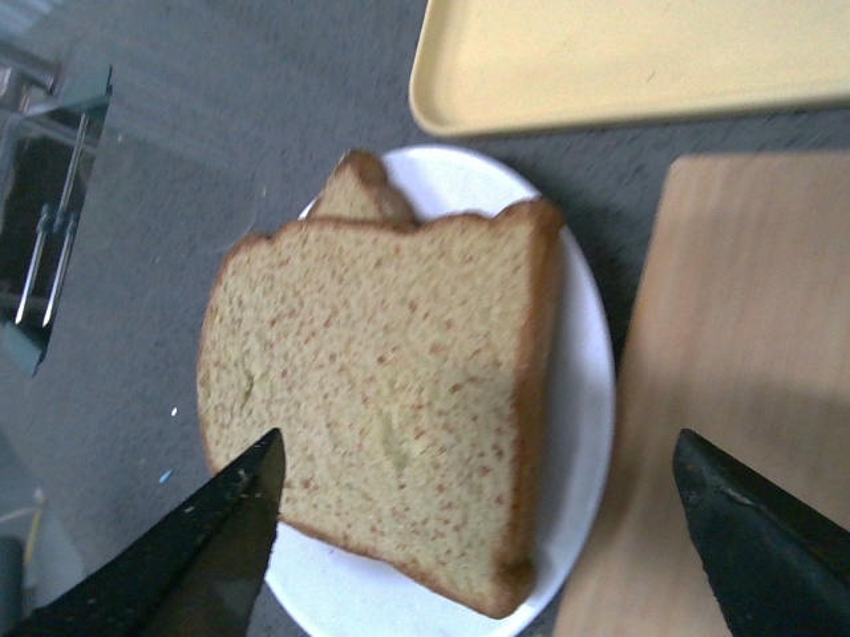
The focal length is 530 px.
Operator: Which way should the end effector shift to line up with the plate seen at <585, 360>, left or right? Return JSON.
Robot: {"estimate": "right"}
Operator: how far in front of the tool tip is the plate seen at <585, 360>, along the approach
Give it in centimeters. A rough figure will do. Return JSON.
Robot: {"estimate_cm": 5}
